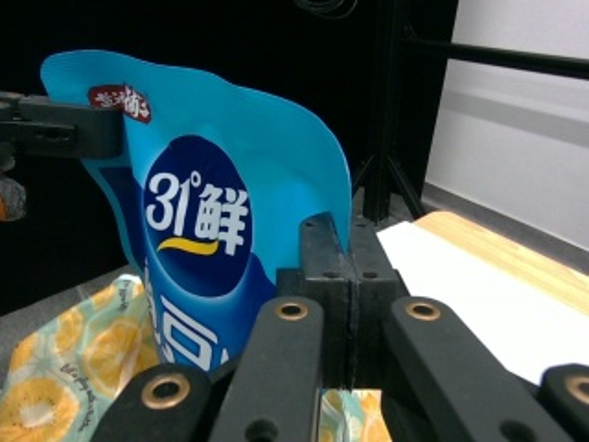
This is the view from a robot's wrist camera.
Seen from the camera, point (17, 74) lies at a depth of 92 cm.
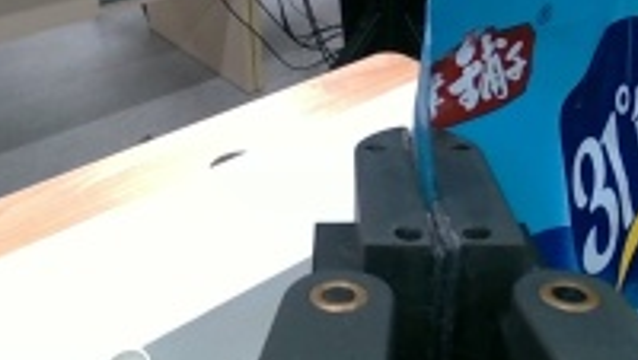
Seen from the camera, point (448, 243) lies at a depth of 8 cm.
